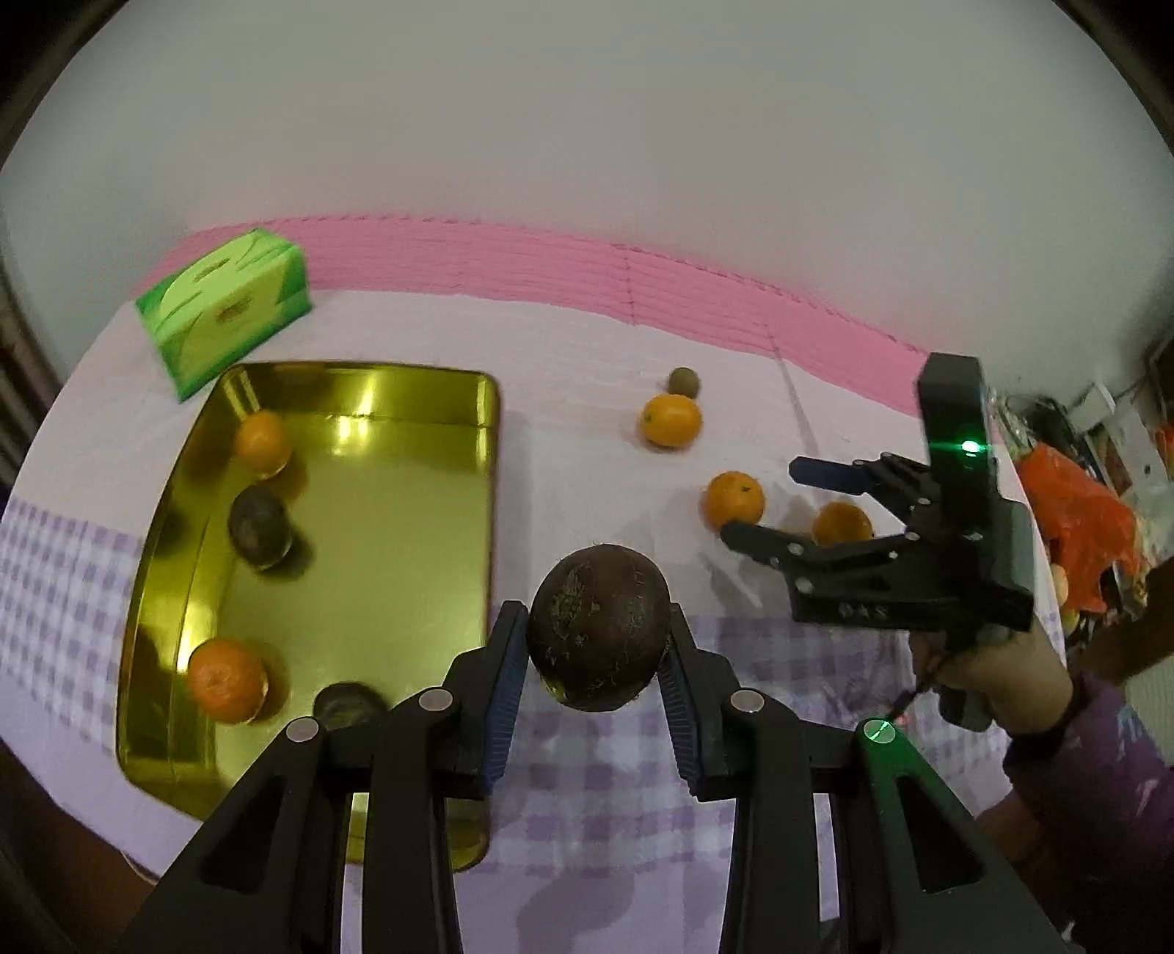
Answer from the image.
Is the right half of the image free of the part of the green box at (x=246, y=312)?
yes
Scanning the photo from its right edge to its left, does the centre come after or before the green box at (x=246, y=312)?
before
With a depth crop keeping only points farther than some threshold, which of the small orange fruit at (x=670, y=419) or the dark round fruit at (x=596, y=634) could be kept while the other is removed?
the small orange fruit
